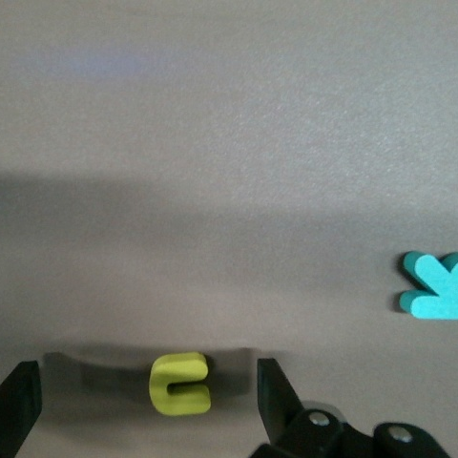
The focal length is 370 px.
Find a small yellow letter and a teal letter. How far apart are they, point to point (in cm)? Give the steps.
Small yellow letter: pixel (180, 384), depth ≈ 15.4 cm
Teal letter: pixel (442, 286), depth ≈ 14.1 cm
Difference in the image plane ≈ 10.9 cm
Depth difference = 15.4 - 14.1 = 1.3 cm
Distance = √(difference in the image plane² + depth difference²) = √(10.9² + 1.3²) = 11.0 cm
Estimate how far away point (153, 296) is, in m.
0.150
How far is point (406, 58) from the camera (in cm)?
13.7
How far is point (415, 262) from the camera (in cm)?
14.1
